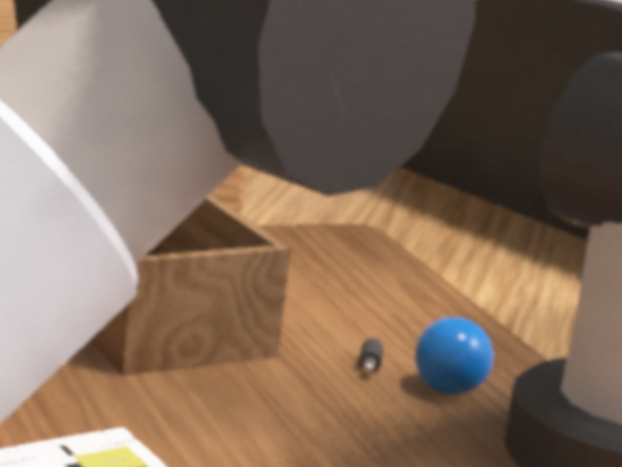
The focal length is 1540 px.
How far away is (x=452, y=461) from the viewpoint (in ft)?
2.406

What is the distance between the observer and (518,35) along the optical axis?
100.3cm

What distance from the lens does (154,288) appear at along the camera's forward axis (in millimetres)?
770

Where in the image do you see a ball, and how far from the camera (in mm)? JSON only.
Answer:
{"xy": [454, 357], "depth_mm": 784}

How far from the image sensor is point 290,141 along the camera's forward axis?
355 millimetres

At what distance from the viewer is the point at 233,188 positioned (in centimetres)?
102.3
